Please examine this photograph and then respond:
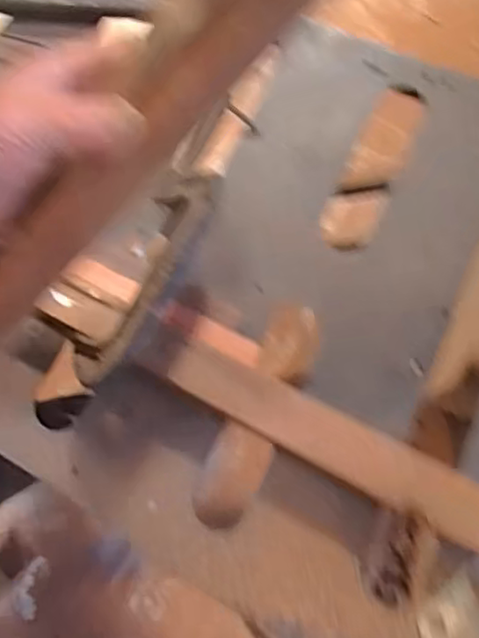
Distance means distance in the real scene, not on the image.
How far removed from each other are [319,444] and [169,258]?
0.571ft

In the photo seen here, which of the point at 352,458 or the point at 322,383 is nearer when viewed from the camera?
the point at 352,458

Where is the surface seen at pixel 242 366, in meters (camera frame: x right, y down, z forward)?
(0.000, 0.034, 0.524)

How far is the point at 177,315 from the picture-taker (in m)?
0.532

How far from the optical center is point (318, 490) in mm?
533

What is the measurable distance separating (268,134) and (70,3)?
0.840 feet

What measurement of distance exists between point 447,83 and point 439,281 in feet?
0.669

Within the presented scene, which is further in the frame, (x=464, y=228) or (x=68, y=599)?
(x=68, y=599)

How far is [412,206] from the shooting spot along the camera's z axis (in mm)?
619

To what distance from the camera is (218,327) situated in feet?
1.766

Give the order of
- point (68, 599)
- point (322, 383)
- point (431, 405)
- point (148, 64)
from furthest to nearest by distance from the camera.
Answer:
point (68, 599) → point (431, 405) → point (322, 383) → point (148, 64)

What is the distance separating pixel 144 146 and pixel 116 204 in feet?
0.109

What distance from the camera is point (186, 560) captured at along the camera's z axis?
53.2 centimetres

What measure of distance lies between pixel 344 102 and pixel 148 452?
0.377 m

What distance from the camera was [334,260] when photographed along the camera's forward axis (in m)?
0.615

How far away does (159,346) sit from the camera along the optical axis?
1.694 ft

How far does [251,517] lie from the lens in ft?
1.745

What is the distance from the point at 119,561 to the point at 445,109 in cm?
98.2

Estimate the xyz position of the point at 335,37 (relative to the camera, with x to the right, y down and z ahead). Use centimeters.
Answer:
(10.0, -29.1, 65.2)

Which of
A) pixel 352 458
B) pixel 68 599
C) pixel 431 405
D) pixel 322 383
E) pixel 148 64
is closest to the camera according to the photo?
pixel 148 64

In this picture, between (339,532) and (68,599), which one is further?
(68,599)

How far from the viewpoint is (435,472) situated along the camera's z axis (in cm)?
50.7

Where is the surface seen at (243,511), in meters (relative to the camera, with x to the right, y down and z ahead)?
(-0.001, 0.139, 0.532)
